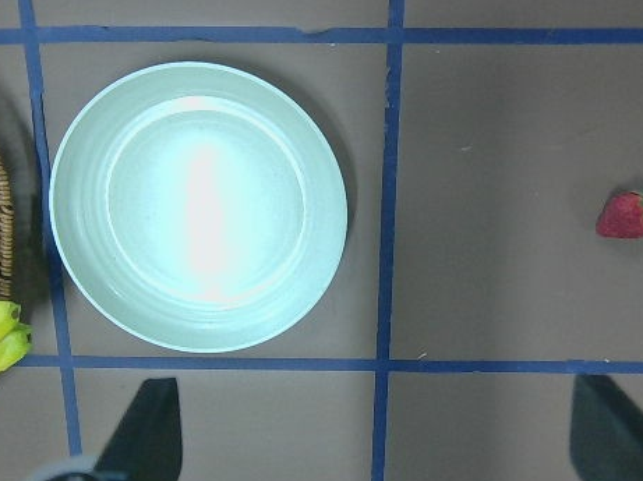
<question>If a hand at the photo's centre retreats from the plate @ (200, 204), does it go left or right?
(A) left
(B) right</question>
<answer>(B)</answer>
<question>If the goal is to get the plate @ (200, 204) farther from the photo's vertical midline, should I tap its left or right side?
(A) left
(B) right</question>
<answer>(B)</answer>
